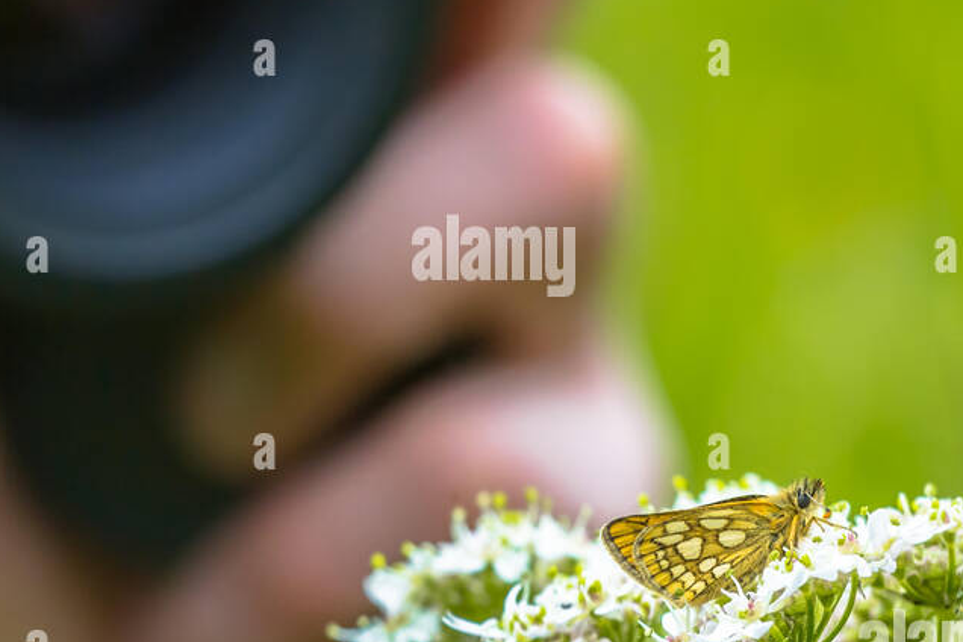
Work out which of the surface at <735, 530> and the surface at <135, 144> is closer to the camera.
the surface at <735, 530>

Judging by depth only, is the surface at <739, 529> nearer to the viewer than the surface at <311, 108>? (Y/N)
Y

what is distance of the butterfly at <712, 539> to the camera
25.2cm

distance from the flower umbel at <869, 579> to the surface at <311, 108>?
20.3cm

